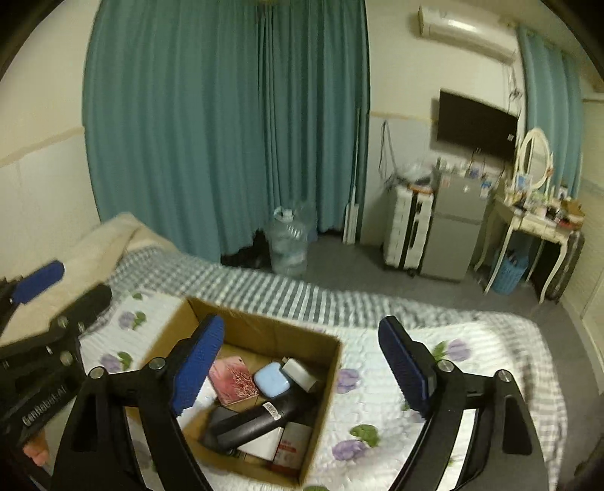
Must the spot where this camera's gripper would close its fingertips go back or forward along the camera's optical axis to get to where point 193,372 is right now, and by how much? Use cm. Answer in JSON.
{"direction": "back", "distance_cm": 4.9}

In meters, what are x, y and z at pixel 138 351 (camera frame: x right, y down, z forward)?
(-0.296, 0.178, 0.320)

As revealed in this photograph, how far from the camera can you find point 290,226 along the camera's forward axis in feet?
5.17

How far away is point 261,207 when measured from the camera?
2173 millimetres

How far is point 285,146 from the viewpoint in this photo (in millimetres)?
2010

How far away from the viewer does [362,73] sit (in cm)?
145.9

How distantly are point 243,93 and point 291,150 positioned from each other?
702mm

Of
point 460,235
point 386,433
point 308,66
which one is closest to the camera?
point 386,433

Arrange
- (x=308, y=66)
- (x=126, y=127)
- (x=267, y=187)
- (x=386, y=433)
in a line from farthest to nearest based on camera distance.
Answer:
(x=267, y=187) > (x=308, y=66) > (x=126, y=127) > (x=386, y=433)

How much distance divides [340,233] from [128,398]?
89.14 inches

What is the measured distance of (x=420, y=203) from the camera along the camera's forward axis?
139.1cm

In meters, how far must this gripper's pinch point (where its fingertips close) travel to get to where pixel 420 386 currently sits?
0.08

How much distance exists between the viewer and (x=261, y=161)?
2016 mm

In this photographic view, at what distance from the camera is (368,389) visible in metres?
0.30

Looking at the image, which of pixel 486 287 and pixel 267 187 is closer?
pixel 486 287

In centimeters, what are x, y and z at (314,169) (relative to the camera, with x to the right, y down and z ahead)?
(11.7, -77.3, 203.5)

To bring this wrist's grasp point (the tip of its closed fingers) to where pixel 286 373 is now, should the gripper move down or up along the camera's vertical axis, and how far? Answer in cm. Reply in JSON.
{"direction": "down", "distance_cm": 13.1}

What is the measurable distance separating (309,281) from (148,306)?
4.429 feet

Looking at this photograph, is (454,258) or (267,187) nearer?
(454,258)

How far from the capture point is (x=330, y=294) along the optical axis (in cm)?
46.9

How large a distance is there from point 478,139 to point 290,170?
1716 mm

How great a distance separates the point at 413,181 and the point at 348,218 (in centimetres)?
78.0

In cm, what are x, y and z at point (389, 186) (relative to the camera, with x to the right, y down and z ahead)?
(72.6, -55.9, 176.6)

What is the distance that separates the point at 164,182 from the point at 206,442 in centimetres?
128.4

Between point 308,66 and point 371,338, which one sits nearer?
point 371,338

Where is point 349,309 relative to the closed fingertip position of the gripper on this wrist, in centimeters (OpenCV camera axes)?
(8.9, 6.8, 29.3)

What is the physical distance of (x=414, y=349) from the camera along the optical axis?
0.08 metres
